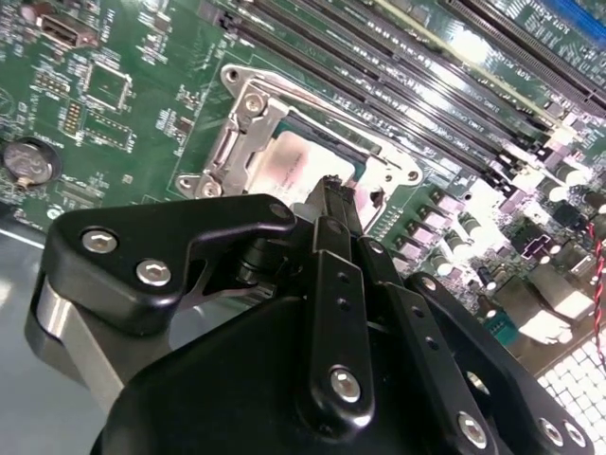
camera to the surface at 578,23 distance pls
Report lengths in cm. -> 14.7 centimeters
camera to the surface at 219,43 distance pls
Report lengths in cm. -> 14.9 centimeters
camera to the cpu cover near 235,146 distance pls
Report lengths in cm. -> 16.5 centimeters
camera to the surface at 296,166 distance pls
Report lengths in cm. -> 16.8 centimeters
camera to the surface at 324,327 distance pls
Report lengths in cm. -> 7.4 centimeters
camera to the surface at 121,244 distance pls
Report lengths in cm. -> 7.5 centimeters
